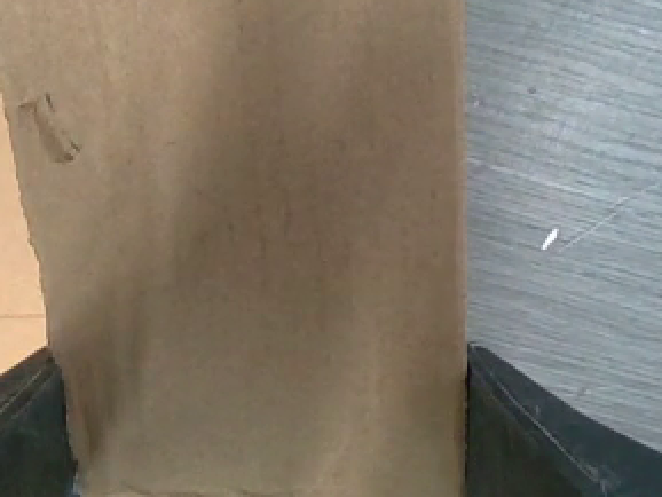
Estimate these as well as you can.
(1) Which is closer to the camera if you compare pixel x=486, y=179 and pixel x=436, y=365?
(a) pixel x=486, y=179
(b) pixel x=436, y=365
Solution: (b) pixel x=436, y=365
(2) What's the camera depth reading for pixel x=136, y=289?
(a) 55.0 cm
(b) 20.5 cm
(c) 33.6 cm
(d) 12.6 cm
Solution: (d) 12.6 cm
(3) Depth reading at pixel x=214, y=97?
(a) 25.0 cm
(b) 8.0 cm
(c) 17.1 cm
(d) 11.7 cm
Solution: (d) 11.7 cm
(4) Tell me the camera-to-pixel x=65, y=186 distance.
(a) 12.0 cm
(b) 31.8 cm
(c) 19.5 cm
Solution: (a) 12.0 cm
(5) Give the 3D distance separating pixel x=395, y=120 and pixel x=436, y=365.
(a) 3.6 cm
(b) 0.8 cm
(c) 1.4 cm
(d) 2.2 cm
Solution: (a) 3.6 cm
